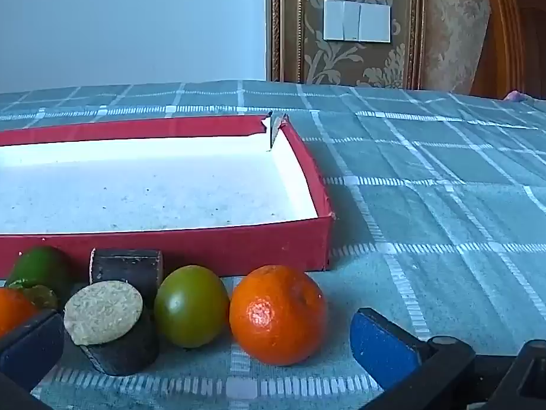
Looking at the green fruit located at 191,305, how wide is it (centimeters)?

3.4 cm

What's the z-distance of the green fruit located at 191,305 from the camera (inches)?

7.4 in

